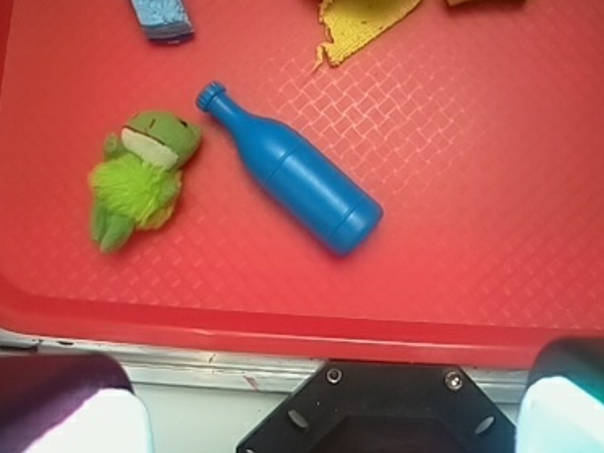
The range from the camera to the red plastic tray seen at 546,270 is twelve inches.
In this image, the depth of the green plush toy seen at 143,178 is roughly eleven inches.
The straight-line distance between the spot at 214,300 and the spot at 548,141 is eight inches.
The camera depth at the spot at 170,159 is eleven inches.
